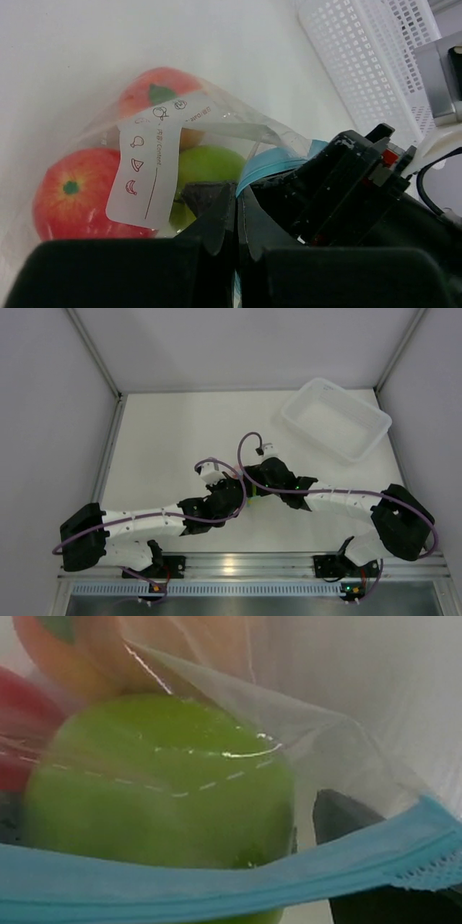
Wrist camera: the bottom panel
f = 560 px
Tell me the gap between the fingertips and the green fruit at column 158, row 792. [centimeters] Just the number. 2.4
